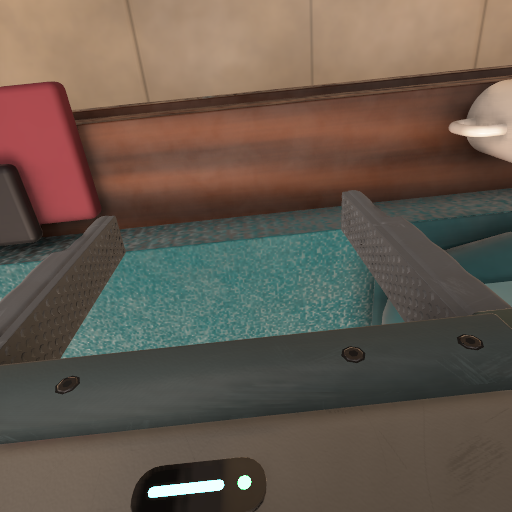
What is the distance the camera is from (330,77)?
37.92 inches

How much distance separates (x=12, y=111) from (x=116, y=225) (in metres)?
0.274

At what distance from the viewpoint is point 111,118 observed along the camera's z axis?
43.9 centimetres

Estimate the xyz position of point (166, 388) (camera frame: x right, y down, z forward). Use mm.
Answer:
(-17, 26, 69)

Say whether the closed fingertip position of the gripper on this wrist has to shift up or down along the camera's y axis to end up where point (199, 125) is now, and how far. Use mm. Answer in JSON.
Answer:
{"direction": "up", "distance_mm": 131}

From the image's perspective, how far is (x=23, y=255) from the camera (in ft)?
1.352

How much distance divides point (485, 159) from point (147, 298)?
1.488ft

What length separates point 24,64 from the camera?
2.989 ft

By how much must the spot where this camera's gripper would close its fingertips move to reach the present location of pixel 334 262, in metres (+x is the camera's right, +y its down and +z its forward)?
(0.106, 0.027, 0.208)

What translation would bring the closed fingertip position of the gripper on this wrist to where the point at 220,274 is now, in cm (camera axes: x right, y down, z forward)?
(-2.7, 4.1, 20.7)

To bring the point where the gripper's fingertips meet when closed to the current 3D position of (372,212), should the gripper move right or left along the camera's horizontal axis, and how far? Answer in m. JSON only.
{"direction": "right", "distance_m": 0.069}

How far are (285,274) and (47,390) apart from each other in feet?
1.169

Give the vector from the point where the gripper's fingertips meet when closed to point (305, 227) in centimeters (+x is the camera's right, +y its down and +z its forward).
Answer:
(7.2, -1.4, 20.3)

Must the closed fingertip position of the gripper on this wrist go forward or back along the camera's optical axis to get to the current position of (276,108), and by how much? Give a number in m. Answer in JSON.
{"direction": "forward", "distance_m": 0.199}

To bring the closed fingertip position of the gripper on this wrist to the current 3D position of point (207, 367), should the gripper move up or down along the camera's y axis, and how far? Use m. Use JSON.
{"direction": "down", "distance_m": 0.042}

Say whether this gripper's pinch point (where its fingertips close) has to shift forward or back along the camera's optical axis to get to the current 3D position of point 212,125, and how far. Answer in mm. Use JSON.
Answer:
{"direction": "forward", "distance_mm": 203}

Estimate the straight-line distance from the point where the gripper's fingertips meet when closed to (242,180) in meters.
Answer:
0.246

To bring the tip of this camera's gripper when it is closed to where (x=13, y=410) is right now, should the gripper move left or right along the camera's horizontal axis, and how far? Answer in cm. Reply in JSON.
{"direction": "left", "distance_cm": 3.2}

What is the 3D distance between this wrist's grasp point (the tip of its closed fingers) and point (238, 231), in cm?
21.1

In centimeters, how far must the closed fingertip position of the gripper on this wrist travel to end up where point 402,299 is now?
10.8
